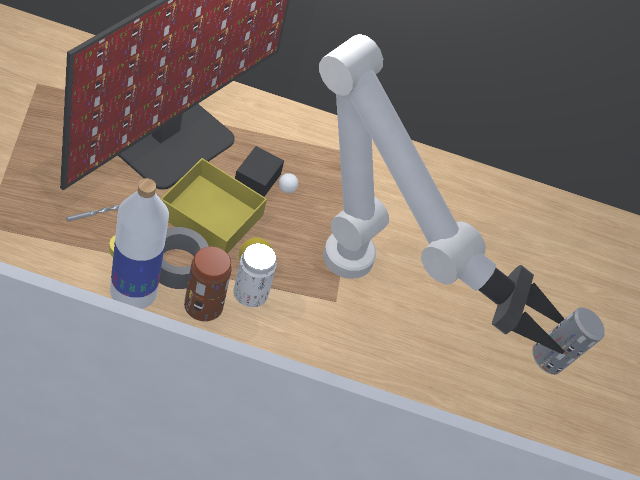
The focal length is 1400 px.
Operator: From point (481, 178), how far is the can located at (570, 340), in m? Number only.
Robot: 0.6
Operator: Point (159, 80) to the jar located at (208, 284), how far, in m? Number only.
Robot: 0.4
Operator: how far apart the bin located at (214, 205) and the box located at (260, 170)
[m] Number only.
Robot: 0.1
